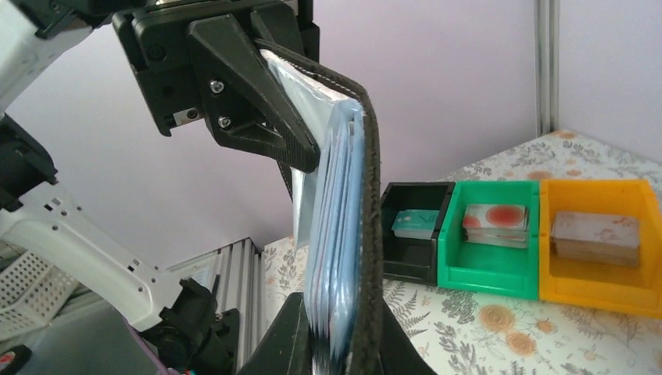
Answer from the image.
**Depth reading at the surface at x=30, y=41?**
Looks like 236 millimetres.

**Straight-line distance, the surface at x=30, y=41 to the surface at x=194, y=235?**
556 millimetres

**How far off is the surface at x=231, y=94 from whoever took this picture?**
Somewhere near 165 millimetres.

